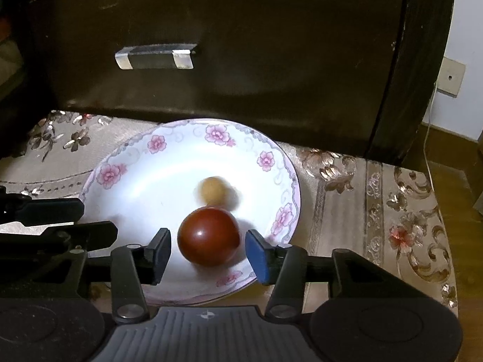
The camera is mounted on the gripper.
Operator: When adding a border on one side to centre the white floral plate near (x=143, y=188), which side is left without a border, right or left?
Robot: right
Operator: Turn this picture through a full turn: is the white floral plate near (x=143, y=188) then on the left or right of it?
Robot: left
